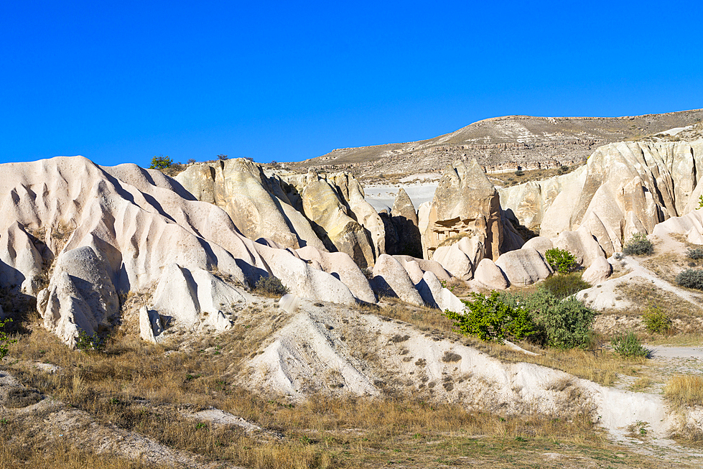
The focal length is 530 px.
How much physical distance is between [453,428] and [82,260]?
46.5ft

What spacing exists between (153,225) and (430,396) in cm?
1356

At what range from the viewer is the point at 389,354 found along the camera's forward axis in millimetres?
14908

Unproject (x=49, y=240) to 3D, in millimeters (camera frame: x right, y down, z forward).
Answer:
(-12208, 262, 21526)

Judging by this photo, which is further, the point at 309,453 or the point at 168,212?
the point at 168,212

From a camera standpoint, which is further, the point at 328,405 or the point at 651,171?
the point at 651,171

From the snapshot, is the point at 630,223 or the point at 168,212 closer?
the point at 168,212

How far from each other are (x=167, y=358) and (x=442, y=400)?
8.01 meters

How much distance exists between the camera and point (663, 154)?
45.2m

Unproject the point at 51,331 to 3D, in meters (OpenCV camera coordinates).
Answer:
(-9.72, 3.14, 17.21)

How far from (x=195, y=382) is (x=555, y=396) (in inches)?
349

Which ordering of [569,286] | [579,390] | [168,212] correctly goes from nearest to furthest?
[579,390] → [168,212] → [569,286]

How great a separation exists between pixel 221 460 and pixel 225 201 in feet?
96.9

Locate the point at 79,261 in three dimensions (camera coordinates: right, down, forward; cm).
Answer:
(-951, 93, 1857)

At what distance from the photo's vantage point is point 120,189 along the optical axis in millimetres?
23961

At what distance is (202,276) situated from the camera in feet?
60.5

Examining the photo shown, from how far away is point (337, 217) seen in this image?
1581 inches

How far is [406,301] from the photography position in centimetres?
2256

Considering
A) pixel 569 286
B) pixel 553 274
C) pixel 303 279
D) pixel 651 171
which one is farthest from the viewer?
pixel 651 171

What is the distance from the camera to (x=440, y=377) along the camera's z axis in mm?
13784

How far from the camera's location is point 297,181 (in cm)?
4569

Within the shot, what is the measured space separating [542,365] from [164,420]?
351 inches

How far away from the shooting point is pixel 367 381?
13.8 metres
